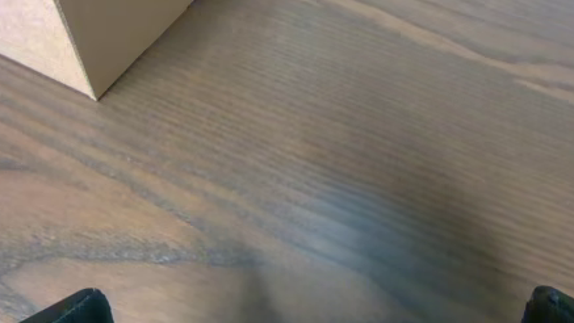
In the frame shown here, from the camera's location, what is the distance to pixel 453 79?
0.27 metres

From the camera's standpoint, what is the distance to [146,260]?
0.624 ft

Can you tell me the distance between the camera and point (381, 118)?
0.25 meters

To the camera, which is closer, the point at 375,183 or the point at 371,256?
the point at 371,256

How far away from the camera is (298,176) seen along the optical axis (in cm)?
22.1

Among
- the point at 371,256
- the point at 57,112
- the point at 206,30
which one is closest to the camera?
the point at 371,256

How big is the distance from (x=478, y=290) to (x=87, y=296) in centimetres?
17.6

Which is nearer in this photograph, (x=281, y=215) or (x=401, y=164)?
(x=281, y=215)

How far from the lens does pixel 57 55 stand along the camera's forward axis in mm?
210

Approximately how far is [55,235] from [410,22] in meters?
0.25

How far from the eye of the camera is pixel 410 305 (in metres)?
0.19

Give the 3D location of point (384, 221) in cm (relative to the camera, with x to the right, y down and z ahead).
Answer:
(5.0, 3.0, 21.4)

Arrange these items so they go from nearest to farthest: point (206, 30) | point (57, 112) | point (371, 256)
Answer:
1. point (371, 256)
2. point (57, 112)
3. point (206, 30)

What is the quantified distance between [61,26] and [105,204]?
0.263 ft

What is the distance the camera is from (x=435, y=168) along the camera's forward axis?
0.23m

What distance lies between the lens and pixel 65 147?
0.702ft

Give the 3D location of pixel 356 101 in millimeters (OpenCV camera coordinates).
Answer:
(42, -36, 252)

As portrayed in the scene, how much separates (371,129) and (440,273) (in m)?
0.09

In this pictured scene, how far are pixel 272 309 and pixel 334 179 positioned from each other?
7.4 centimetres

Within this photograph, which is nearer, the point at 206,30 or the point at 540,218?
the point at 540,218

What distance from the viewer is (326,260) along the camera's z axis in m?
0.20

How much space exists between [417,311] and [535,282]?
67mm

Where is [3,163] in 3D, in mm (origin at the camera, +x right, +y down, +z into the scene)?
(-132, 1, 206)
